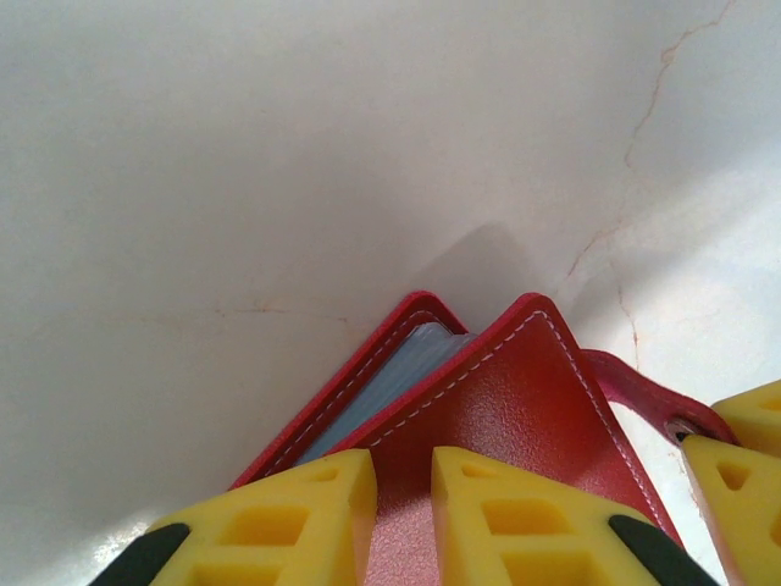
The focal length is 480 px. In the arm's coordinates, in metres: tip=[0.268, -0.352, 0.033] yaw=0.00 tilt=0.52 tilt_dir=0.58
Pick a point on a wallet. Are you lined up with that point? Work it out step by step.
Wallet: pixel (510, 393)
Going straight down, the gripper lands at: (399, 470)
Error right in the image ≈ 0.023 m
Error up in the image ≈ 0.013 m
Image right, in the arm's axes = (cos(yaw), sin(yaw)) = (cos(0.00), sin(0.00)) = (1.000, 0.000)
Image up, in the arm's axes = (-sin(yaw), cos(yaw)) = (0.000, 1.000)
Move = error right · image right + error up · image up = 0.023 · (1.000, 0.000) + 0.013 · (0.000, 1.000) = (0.023, 0.013) m
Target = tip + move = (0.268, -0.352) + (0.023, 0.013) = (0.291, -0.339) m
Distance to move = √(0.023² + 0.013²) = 0.026 m
Lined up (within 0.02 m)? 0.026 ≥ 0.02, so no
